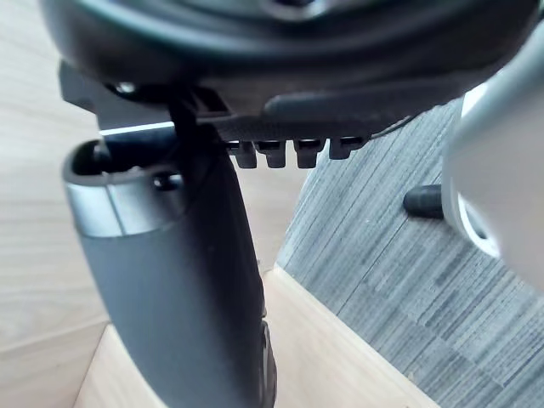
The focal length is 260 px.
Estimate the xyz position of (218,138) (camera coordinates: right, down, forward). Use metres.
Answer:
(-0.016, -0.018, 0.070)

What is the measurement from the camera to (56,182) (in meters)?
0.220

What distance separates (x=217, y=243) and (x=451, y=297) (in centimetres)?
61.4

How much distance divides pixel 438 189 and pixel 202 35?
1.913 feet

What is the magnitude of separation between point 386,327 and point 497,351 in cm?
20.0

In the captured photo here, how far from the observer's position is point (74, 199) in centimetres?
5.0

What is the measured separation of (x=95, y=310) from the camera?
0.296m

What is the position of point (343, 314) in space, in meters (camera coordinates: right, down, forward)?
(0.163, 0.265, 0.625)

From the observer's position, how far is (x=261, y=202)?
20.16 inches

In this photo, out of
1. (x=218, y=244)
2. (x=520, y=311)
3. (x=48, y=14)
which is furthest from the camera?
(x=520, y=311)

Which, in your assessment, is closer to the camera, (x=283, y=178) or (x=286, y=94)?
(x=286, y=94)

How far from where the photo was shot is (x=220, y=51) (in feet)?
0.143

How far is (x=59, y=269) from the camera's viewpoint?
248 mm

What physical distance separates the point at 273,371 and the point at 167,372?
0.199ft

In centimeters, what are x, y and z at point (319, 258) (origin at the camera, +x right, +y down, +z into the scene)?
(10.9, 13.6, 66.2)

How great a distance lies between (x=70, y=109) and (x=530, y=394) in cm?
80.6

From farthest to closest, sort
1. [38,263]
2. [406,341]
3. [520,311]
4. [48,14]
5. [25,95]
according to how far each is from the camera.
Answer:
[406,341]
[520,311]
[38,263]
[25,95]
[48,14]

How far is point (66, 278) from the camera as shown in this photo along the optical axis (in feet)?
0.841

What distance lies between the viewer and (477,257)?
501 millimetres

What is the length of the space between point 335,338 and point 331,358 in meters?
0.041

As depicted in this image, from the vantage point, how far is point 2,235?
0.203m

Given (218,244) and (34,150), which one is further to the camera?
(34,150)

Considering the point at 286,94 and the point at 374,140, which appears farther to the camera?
the point at 374,140
